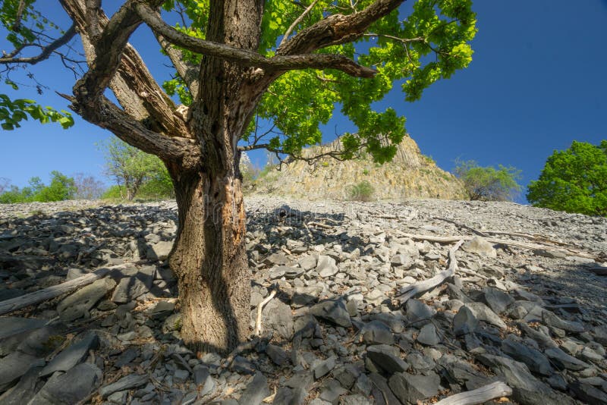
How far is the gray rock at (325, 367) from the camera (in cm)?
234.0
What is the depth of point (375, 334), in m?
2.678
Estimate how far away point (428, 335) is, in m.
2.656
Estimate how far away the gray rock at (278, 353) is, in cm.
260.5
